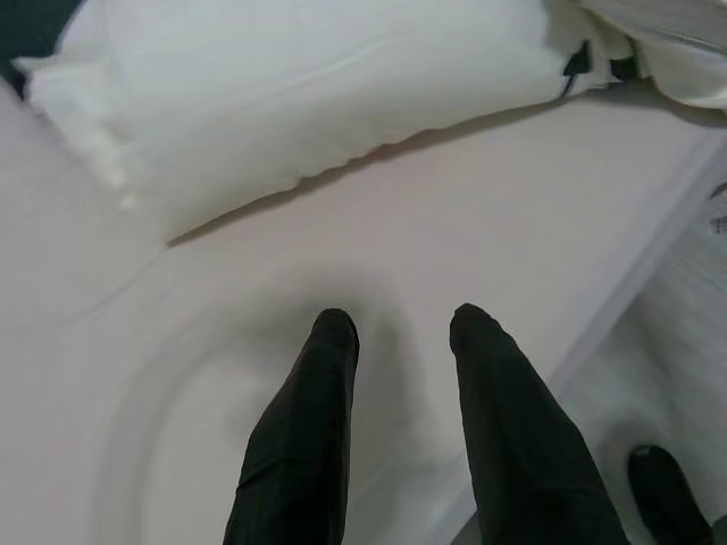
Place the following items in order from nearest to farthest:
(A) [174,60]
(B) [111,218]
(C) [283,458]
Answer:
1. (C) [283,458]
2. (A) [174,60]
3. (B) [111,218]

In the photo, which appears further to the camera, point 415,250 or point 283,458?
point 415,250

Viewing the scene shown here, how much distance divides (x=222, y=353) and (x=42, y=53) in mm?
170

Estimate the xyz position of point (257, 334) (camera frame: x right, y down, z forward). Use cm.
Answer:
(-5.4, 3.0, 23.3)

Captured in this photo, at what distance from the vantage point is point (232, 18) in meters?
0.177

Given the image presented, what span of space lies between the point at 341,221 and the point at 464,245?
65 millimetres

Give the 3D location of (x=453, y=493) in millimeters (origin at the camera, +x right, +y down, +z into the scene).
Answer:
(40, 99, 209)

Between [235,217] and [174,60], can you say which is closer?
[174,60]

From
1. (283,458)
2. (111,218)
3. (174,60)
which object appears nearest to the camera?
(283,458)

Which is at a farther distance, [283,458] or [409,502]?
[409,502]

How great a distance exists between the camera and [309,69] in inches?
7.57

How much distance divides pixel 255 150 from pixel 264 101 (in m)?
0.026

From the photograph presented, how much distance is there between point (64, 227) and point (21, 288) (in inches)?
1.45

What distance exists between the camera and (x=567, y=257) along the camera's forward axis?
231mm

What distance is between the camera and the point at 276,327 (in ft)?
0.765

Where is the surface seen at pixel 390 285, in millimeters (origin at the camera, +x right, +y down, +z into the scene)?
(12, 6, 235)

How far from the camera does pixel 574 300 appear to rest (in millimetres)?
227

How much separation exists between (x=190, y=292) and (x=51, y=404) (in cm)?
7.7

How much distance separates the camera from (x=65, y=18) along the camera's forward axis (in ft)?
0.747

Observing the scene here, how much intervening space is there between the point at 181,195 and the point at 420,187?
0.395ft

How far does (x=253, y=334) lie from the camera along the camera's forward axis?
0.233 m

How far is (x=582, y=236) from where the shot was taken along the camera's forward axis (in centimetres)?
23.4

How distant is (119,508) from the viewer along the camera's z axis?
0.658 feet
